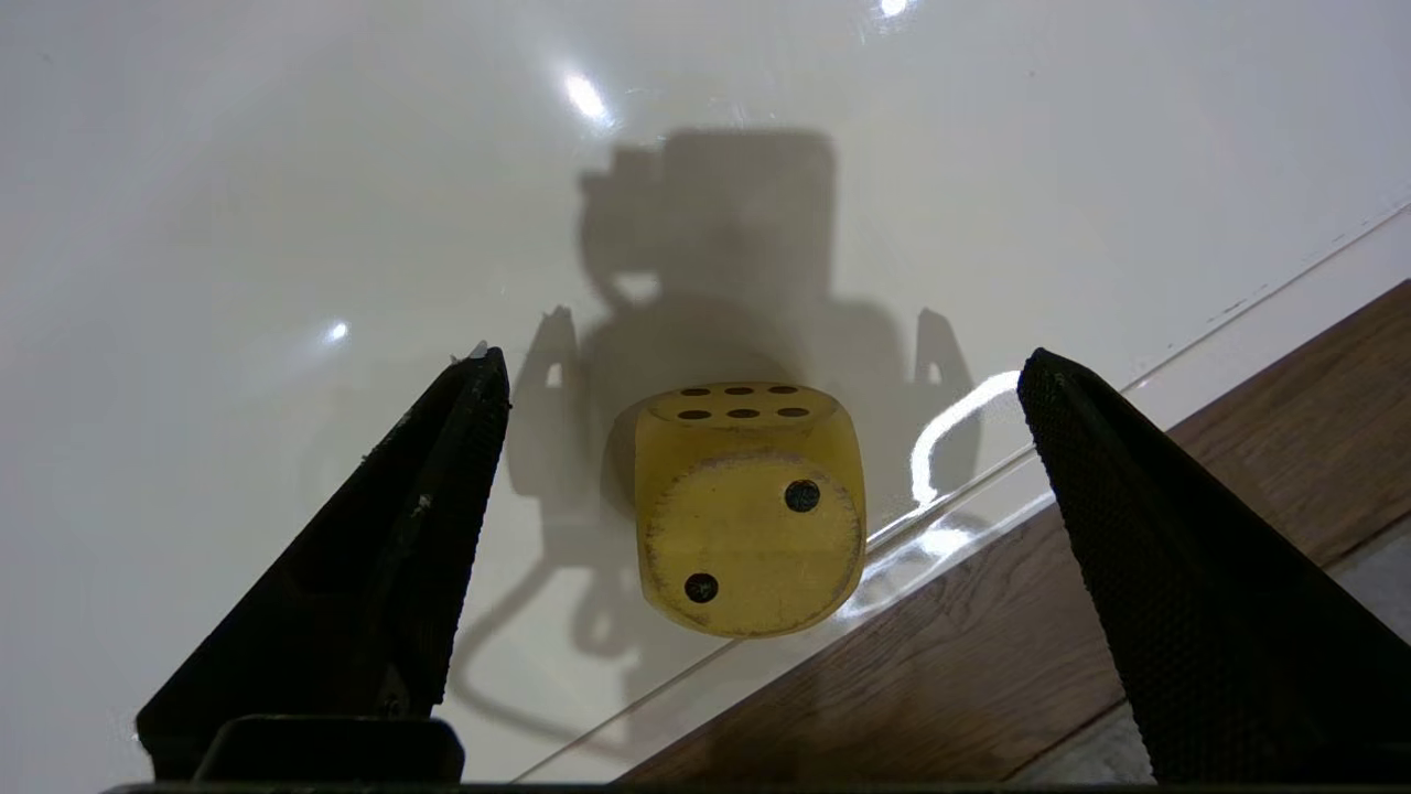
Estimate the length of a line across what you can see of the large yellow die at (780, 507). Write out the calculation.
Real size ≈ 4.9 cm
Edge pixels: (637, 515), (865, 503)
Apparent size = √((865 − 637)² + (515 − 503)²) = 228 px
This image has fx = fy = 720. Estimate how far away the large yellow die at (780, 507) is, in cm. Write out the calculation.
Distance from the camera = focal length × real size ÷ apparent size = 720 × 4.9 ÷ 228 = 15.5 cm
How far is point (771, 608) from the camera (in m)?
0.157
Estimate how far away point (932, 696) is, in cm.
68.6
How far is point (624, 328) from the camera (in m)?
0.189
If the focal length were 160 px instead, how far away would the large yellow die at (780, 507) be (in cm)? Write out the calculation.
Distance from the camera = focal length × real size ÷ apparent size = 160 × 4.9 ÷ 228 = 3.4 cm
